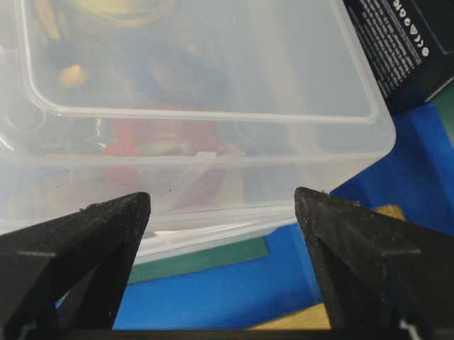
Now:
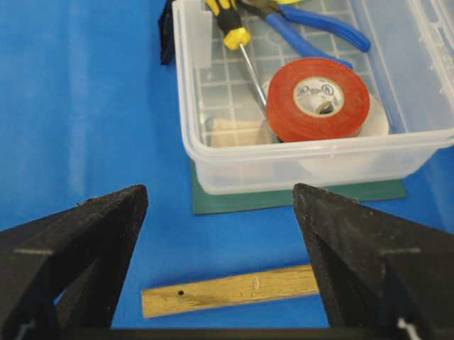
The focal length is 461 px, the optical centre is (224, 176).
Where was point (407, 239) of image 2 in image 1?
on the gripper
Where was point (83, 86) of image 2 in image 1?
out of view
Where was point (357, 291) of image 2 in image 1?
on the gripper
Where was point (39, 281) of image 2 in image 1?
on the gripper
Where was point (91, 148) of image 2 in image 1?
out of view
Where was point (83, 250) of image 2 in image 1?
on the gripper
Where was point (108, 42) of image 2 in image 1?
out of view
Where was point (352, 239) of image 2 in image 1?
on the gripper
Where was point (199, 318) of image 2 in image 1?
out of view
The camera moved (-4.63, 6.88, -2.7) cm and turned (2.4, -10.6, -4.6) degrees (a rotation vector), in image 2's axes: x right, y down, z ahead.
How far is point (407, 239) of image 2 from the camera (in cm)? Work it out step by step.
In image 1: it moves with the camera, so can't triangulate
Estimated depth ≈ 9.4 cm
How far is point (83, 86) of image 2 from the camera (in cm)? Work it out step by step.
In image 1: out of view, so can't triangulate
Estimated depth ≈ 39.2 cm
